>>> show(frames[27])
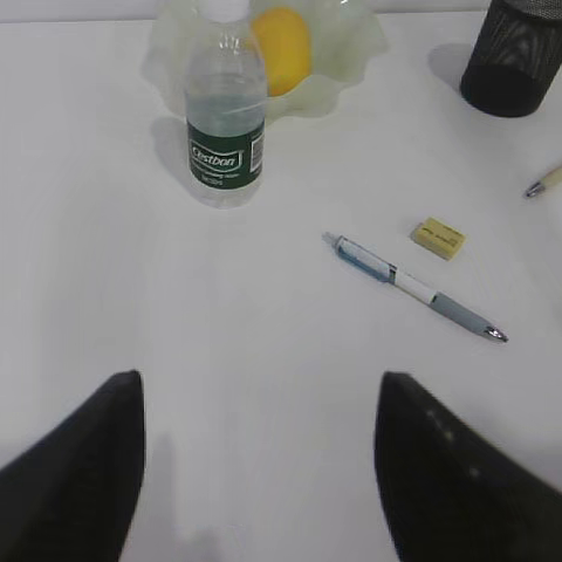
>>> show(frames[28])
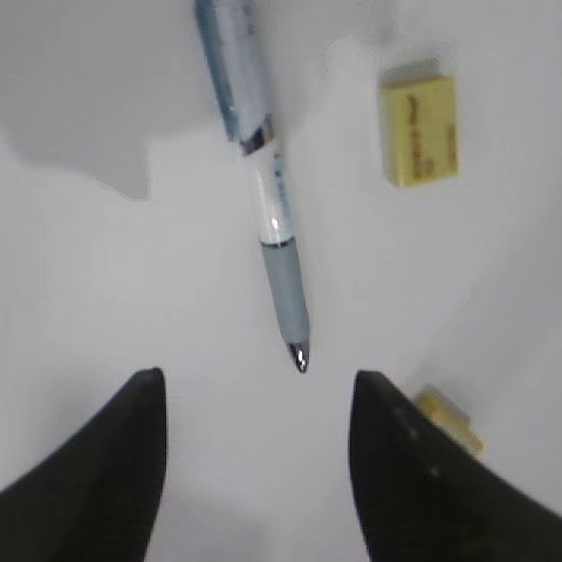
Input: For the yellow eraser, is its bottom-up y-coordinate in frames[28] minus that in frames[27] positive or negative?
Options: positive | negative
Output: positive
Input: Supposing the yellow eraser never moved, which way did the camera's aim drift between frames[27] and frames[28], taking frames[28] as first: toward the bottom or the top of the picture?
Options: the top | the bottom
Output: the top
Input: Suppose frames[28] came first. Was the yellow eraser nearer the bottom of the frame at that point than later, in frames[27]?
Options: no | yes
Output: no
